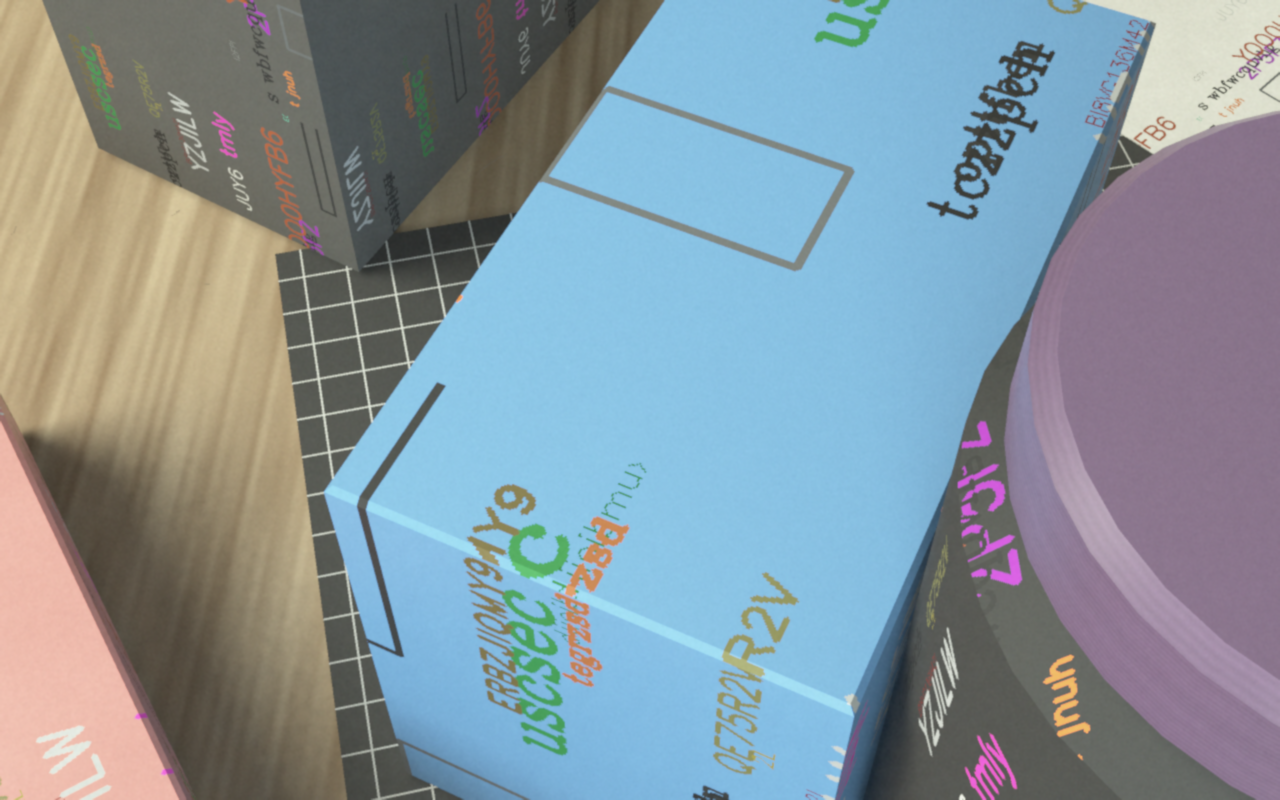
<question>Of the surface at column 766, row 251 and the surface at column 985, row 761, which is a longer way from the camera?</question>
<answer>The surface at column 766, row 251</answer>
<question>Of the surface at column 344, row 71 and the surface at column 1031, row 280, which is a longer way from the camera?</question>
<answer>The surface at column 344, row 71</answer>
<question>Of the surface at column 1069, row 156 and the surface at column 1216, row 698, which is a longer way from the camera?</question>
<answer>The surface at column 1069, row 156</answer>
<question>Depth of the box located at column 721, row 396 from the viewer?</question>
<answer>7.7 in</answer>
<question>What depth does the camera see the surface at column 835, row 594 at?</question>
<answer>7.1 in</answer>
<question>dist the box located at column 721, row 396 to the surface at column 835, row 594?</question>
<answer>1.1 in</answer>
